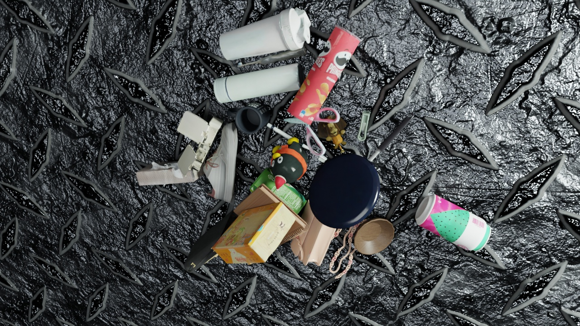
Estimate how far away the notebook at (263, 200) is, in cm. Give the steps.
Edges: (247, 196), (293, 238)
Real size across the line of sight: about 17.2 cm
Size in the image = sqrt((293 - 247)^2 + (238 - 196)^2) = 62 px
Focal length: about 420 px
Depth = focal length * real size / size in the image = 420 * 17.2 / 62 = 116.5 cm
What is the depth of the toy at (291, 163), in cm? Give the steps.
Edges: (290, 138), (290, 183)
Real size across the line of sight: about 11.8 cm
Size in the image = 183 - 138 = 45 px
Depth = focal length * real size / size in the image = 420 * 11.8 / 45 = 110.1 cm
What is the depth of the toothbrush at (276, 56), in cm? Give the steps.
Edges: (237, 66), (305, 50)
Real size across the line of sight: about 17.8 cm
Size in the image = sqrt((305 - 237)^2 + (66 - 50)^2) = 70 px
Depth = focal length * real size / size in the image = 420 * 17.8 / 70 = 106.8 cm
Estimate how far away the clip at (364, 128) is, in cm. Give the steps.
Edges: (366, 110), (360, 141)
Real size across the line of sight: about 7.9 cm
Size in the image = sqrt((366 - 360)^2 + (141 - 110)^2) = 32 px
Depth = focal length * real size / size in the image = 420 * 7.9 / 32 = 103.7 cm
